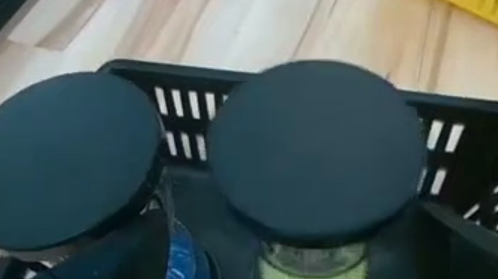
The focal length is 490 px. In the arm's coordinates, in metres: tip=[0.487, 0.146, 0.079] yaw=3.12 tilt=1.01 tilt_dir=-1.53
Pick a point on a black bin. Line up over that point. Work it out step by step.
Black bin: at (489, 152)
Spot straight below the gripper: (297, 225)
Error right in the picture ≈ 0.068 m
Error up in the picture ≈ 0.047 m
Picture right, in the arm's axes = (cos(yaw), sin(yaw)) = (cos(3.12), sin(3.12)) = (-1.000, 0.022)
Picture up, in the arm's axes = (-sin(yaw), cos(yaw)) = (-0.022, -1.000)
Move = error right × picture right + error up × picture up = 0.068 × (-1.000, 0.022) + 0.047 × (-0.022, -1.000) = (-0.069, -0.046) m
New position = tip + move = (0.487, 0.146) + (-0.069, -0.046) = (0.418, 0.100) m
Distance to move = √((-0.069)² + (-0.046)²) = 0.083 m
Lined up before moving (within 0.02 m)? 0.083 ≥ 0.02, so no
